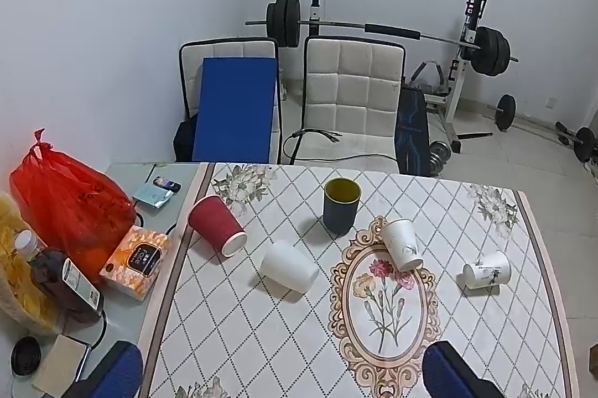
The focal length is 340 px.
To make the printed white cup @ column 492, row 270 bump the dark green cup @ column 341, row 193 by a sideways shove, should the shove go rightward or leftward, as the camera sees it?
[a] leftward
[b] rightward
[a] leftward
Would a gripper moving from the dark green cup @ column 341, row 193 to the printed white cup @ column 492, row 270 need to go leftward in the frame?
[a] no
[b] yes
[a] no
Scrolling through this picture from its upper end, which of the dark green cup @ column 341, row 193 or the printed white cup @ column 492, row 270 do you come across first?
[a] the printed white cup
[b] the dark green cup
[b] the dark green cup
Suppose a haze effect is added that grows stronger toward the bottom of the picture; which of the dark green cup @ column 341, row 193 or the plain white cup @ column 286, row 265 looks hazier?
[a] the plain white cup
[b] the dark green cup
[a] the plain white cup
